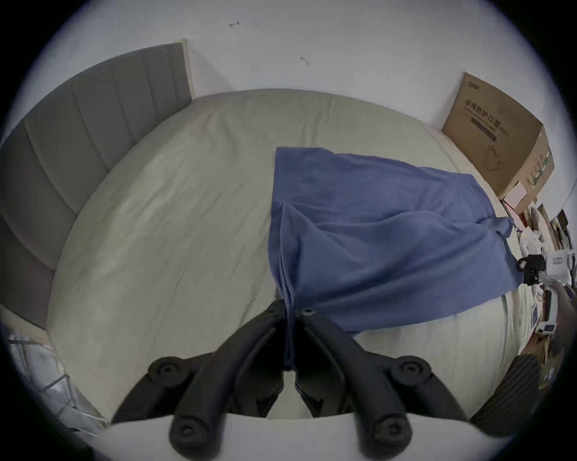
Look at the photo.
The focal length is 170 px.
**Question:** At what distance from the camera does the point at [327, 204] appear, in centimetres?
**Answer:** Roughly 22.2 centimetres.

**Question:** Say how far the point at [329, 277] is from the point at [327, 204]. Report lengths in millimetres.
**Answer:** Roughly 100 millimetres.

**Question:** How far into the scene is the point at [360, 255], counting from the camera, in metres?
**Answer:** Roughly 0.181 metres.

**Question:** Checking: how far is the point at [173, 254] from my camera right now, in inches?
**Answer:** Roughly 7.0 inches.

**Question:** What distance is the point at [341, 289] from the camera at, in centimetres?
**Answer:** Roughly 16.5 centimetres.

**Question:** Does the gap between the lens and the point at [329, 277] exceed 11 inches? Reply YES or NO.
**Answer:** NO.

